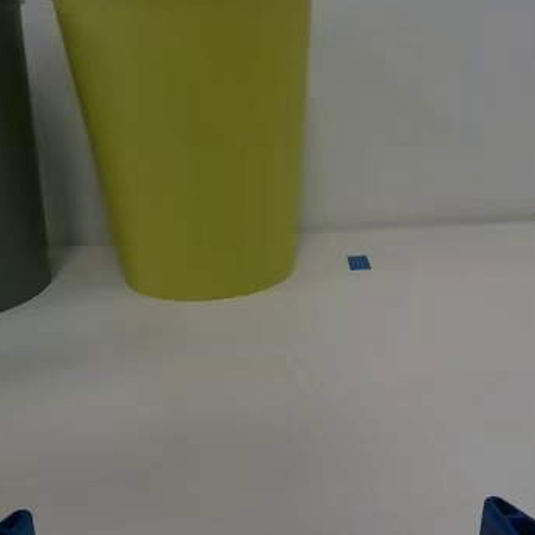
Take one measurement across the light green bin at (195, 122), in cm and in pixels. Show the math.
Real size ~ 16.9 cm
Opposite edges: (91, 140), (303, 136)
Size in pixels = sqrt((303 - 91)**2 + (140 - 136)**2) = 212 px
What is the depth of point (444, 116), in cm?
61.4
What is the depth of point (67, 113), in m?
0.598
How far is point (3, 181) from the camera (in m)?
0.471
